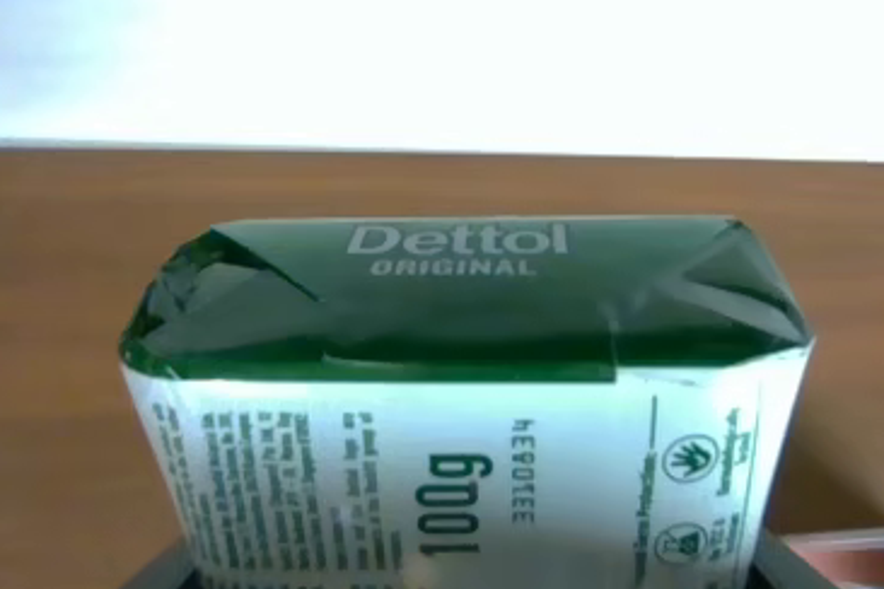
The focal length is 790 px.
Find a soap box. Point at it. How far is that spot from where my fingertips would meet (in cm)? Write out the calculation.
Where the fingertips would meet: at (474, 532), depth ≈ 9.5 cm
Soap box: at (467, 401), depth ≈ 6.2 cm
Ahead = object depth - fingertip depth = 6.2 - 9.5 = -3.3 cm
Right of the fingertips ≈ 0.0 cm
Down from the fingertips ≈ -2.2 cm
Distance = sqrt(ahead^2 + right^2 + down^2) = sqrt((-3.3)^2 + 0.0^2 + (-2.2)^2) = 4.0 cm
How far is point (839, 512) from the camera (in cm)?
43.0
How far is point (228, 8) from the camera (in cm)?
34.7
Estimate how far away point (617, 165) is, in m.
0.493
